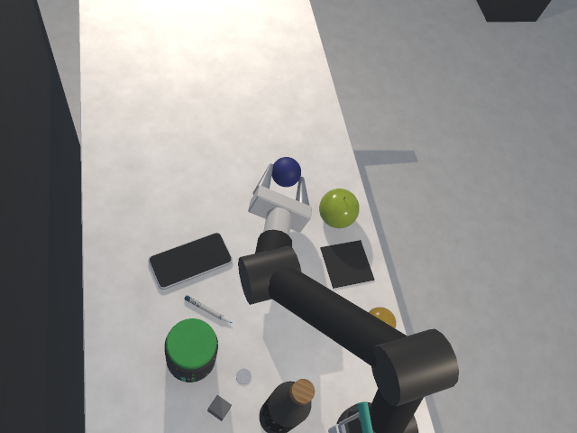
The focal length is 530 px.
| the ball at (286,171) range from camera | 0.967 metres |
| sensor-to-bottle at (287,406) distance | 0.718 metres |
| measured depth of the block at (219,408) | 0.839 metres |
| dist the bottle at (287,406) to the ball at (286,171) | 0.421 metres |
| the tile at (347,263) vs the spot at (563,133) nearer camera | The tile at (347,263) |
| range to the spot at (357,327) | 0.685 metres |
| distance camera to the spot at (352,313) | 0.702 metres |
